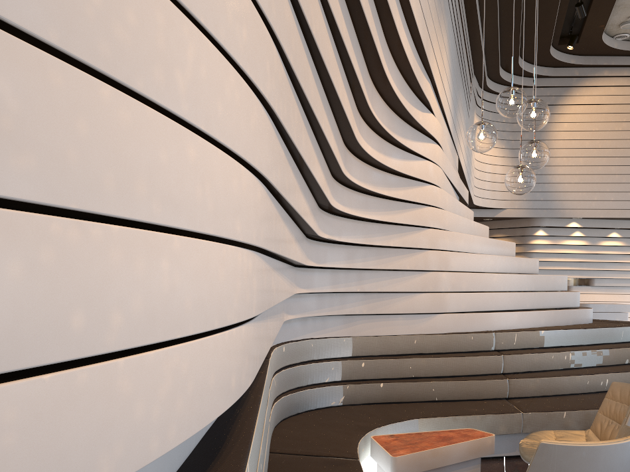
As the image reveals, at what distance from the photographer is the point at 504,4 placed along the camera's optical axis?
938 cm

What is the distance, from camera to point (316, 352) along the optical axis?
14.4 ft

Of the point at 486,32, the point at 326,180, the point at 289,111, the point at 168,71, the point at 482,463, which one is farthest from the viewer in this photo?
the point at 486,32

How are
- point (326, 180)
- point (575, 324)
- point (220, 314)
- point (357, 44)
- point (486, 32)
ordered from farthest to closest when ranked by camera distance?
point (486, 32) → point (575, 324) → point (326, 180) → point (357, 44) → point (220, 314)

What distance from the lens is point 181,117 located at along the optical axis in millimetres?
972

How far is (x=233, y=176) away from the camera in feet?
4.04

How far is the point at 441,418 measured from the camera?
13.7 feet

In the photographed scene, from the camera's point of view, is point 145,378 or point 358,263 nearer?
point 145,378

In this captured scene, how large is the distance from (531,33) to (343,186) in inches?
336

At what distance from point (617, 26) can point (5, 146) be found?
42.5 ft

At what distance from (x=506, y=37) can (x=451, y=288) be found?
7068 millimetres

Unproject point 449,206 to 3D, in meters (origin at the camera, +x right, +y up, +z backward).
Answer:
(1.23, 0.27, -5.43)

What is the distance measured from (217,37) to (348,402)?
12.3ft

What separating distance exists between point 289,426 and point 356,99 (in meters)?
2.11

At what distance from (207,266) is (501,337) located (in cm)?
462

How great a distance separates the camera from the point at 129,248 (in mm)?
808

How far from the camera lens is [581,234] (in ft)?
42.3

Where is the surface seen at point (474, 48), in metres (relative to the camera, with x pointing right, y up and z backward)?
(2.67, 3.10, -10.16)

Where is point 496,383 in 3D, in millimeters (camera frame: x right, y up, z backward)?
(1511, -1222, -4789)

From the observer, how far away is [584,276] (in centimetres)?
1329

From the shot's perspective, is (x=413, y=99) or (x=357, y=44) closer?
(x=357, y=44)

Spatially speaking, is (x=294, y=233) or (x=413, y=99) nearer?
(x=294, y=233)

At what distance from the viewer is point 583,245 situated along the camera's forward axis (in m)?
13.1
